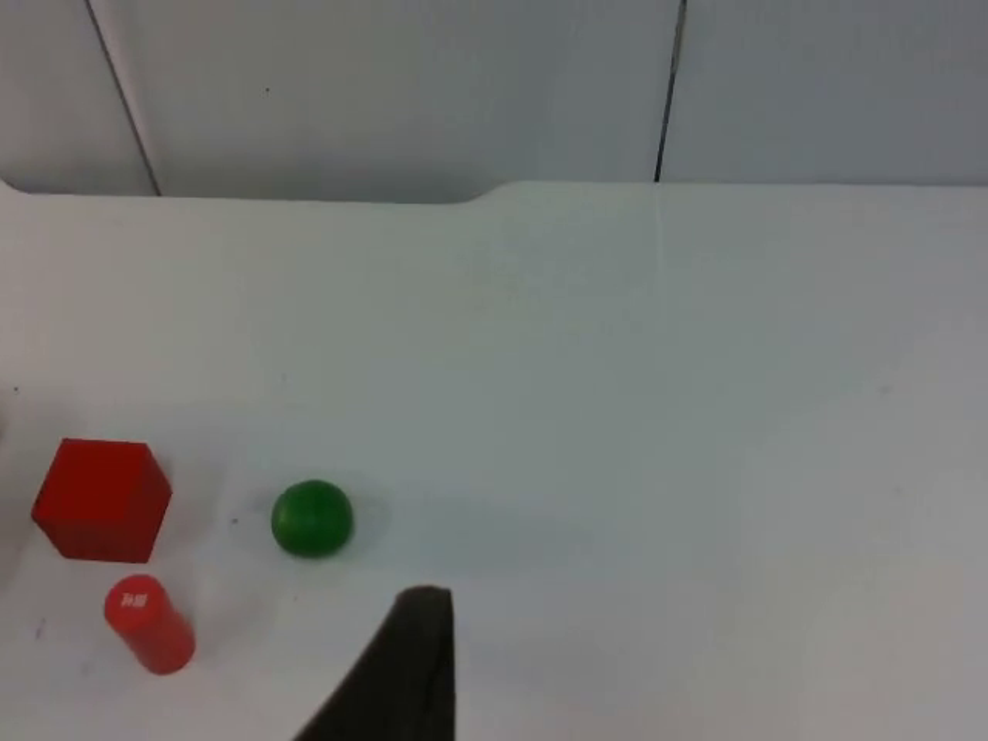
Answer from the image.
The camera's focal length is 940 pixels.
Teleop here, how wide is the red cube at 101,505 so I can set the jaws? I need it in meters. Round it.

Just about 0.07 m.

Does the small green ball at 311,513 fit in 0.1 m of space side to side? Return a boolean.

true

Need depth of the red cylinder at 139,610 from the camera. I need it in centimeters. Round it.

About 45 cm from the camera.

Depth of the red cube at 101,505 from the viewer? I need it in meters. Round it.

Close to 0.50 m.

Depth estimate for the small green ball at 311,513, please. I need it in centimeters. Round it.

I'd estimate 51 cm.

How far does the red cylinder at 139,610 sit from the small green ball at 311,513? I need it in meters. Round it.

It comes to 0.10 m.

